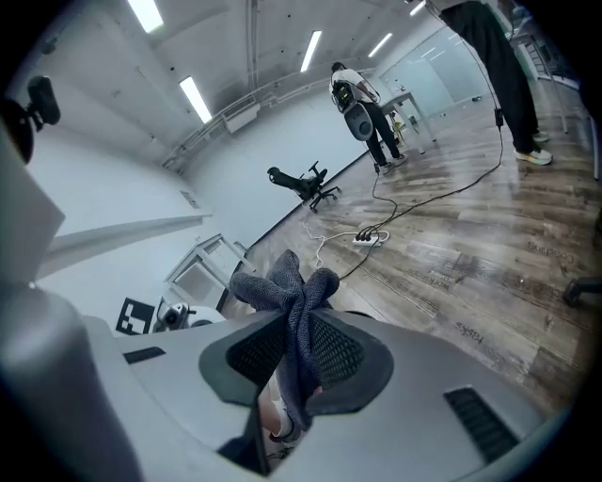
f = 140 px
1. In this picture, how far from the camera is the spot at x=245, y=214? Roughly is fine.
About 3.6 m
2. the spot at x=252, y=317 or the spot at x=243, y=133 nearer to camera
The spot at x=252, y=317
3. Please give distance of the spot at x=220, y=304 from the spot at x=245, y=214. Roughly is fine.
About 2.5 m
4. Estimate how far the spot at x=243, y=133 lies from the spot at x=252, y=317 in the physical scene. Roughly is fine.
About 4.4 m
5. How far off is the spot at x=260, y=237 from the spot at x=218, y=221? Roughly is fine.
About 1.2 m
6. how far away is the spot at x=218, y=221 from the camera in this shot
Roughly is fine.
About 3.6 m
